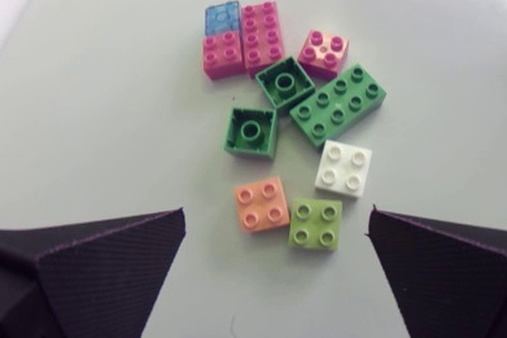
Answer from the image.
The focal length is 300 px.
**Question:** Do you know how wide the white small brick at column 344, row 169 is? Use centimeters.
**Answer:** I'd put it at 3.2 cm.

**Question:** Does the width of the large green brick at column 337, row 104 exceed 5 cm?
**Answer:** nope

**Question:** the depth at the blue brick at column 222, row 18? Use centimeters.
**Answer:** Maybe 23.4 cm.

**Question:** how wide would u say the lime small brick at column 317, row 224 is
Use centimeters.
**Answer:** That'd be about 3.0 cm.

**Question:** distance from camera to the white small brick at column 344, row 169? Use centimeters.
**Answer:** Somewhere near 18.2 cm.

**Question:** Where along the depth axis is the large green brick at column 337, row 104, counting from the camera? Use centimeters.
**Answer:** Roughly 19.6 cm.

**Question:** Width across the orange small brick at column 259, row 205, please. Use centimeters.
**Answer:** Best guess: 3.2 cm.

